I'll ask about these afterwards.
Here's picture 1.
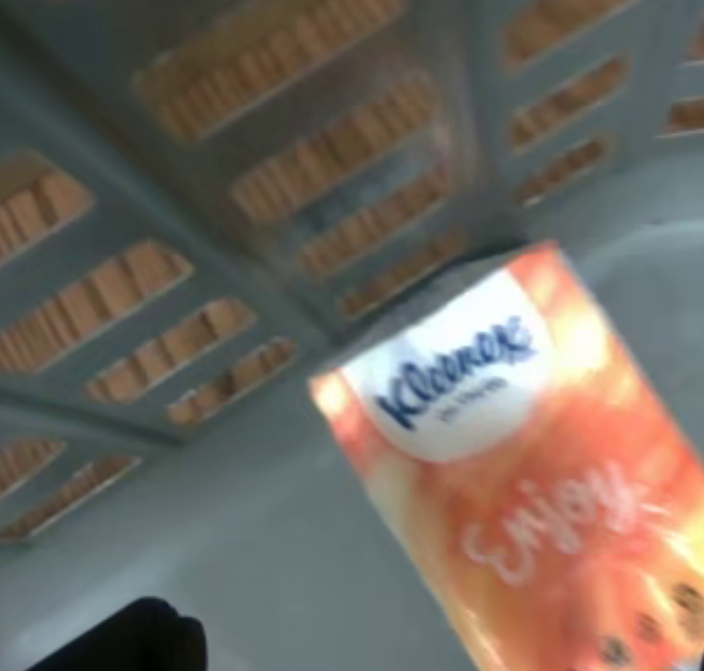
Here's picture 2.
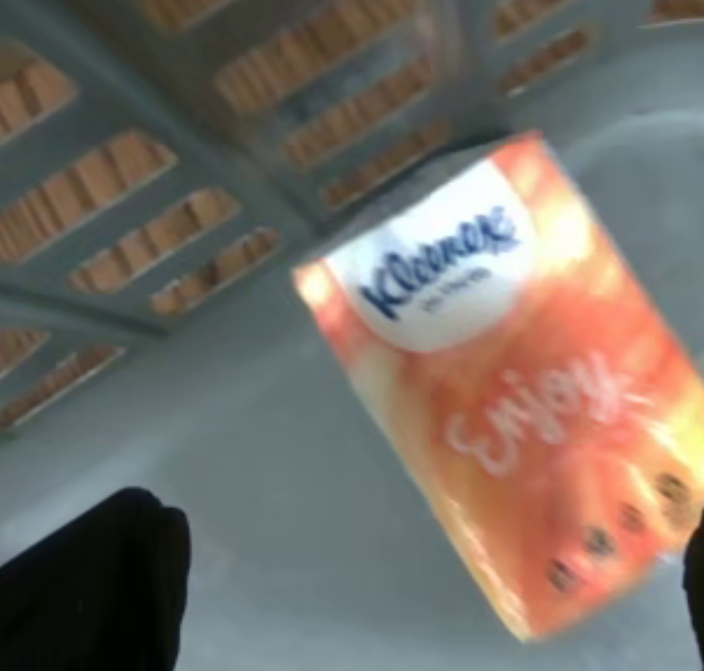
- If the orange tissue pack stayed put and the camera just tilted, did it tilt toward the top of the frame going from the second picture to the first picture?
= yes
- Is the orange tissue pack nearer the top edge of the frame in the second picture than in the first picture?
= yes
